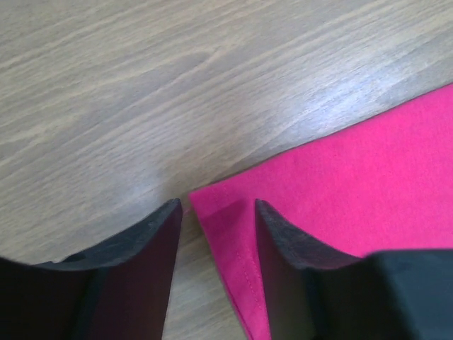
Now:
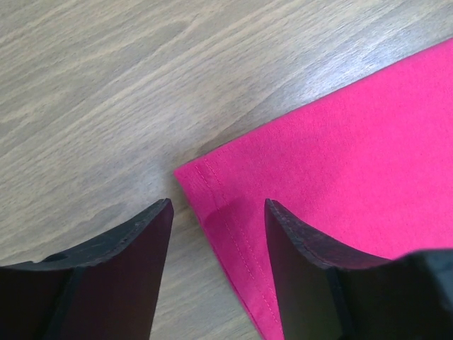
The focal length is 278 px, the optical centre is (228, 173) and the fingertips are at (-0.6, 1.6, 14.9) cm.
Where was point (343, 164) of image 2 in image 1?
[355, 198]
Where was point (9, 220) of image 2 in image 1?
[7, 244]
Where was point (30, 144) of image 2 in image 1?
[37, 165]
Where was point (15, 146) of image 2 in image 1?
[22, 167]
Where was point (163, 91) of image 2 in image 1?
[181, 119]
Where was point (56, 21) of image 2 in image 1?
[76, 43]
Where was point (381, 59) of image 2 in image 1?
[394, 100]
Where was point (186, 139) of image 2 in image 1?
[200, 168]
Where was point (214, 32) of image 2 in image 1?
[234, 64]
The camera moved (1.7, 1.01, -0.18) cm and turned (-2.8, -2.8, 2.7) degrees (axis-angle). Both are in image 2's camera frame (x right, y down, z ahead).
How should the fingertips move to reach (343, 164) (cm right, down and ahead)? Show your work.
In image 1: (355, 198)
Lens distortion: small
Corrected for the turn = (355, 198) rotated by (2.8, 2.8, -2.7) degrees = (372, 178)
Shift in x = 372 − 343 = 29 px
Pixels from centre = 372 − 228 = 144 px
Depth = (focal length × move right − pixels from centre × move ahead) ÷ shift = (278 × 1.7 − 144 × (-0.18)) ÷ 29 = (472.6 − (-25.92)) ÷ 29 = 498.52 ÷ 29 = 17.2 cm
Right of the camera = (x − centre x) × depth ÷ focal length = (343 − 228) × 17.2 ÷ 278 = 7.1 cm
Down from the camera = (y − centre y) × depth ÷ focal length = (164 − 173) × 17.2 ÷ 278 = -0.6 cm
Offset = (right, down, depth) − fingertips = (7.1, -0.6, 17.2) − (-0.6, 1.6, 14.9) = (7.7, -2.2, 2.3) cm
Is that point where the fingertips would close? no
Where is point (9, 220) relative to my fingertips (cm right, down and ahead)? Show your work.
In image 1: (7, 244)
Lens distortion: small
Corrected for the turn = (7, 244) rotated by (2.8, 2.8, -2.7) degrees = (34, 237)
Shift in x = 34 − 9 = 25 px
Pixels from centre = 34 − 228 = -194 px
Depth = (focal length × move right − pixels from centre × move ahead) ÷ shift = (278 × 1.7 − (-194) × (-0.18)) ÷ 25 = (472.6 − 34.92) ÷ 25 = 437.68 ÷ 25 = 17.5 cm
Right of the camera ≈ -14.0 cm
Down from the camera ≈ 3.0 cm
Offset = (right, down, depth) − fingertips = (-14.0, 3.0, 17.5) − (-0.6, 1.6, 14.9) = (-13.4, 1.4, 2.6) cm
Is that point where the fingertips would close? no
